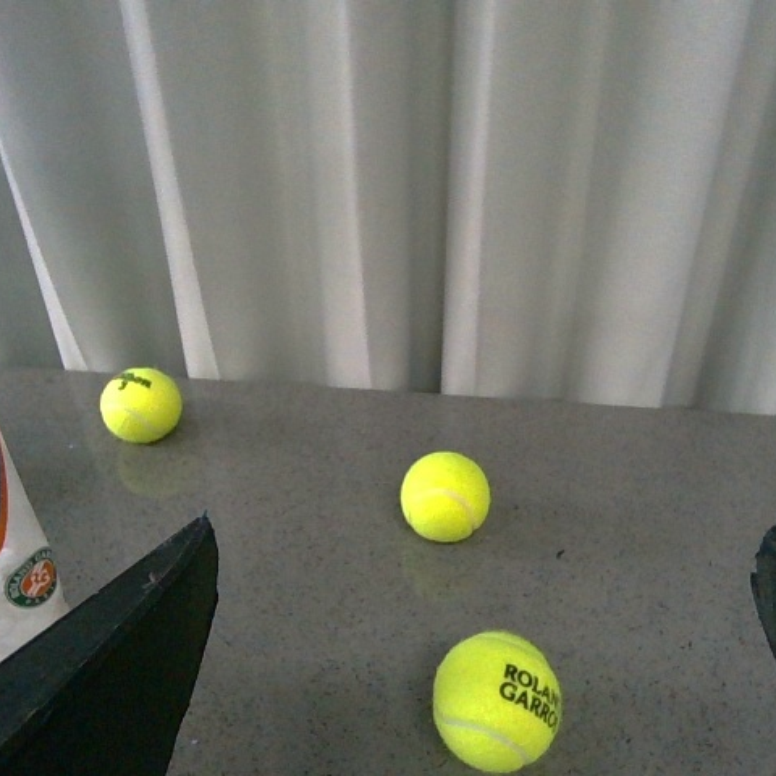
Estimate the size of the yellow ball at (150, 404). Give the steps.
Real span ≈ 6.8 cm
Opposite edges: (101, 404), (181, 404)
Span in the image = 181 − 101 = 80 px
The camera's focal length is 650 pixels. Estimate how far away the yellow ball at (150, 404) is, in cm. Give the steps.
Depth = focal length × real span ÷ span in the image = 650 × 6.8 ÷ 80 = 55.2 cm
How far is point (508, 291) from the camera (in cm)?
63.0
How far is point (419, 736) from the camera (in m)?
0.359
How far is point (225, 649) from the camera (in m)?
0.408
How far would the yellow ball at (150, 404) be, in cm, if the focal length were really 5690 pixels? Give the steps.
Depth = focal length × real span ÷ span in the image = 5690 × 6.8 ÷ 80 = 483.6 cm
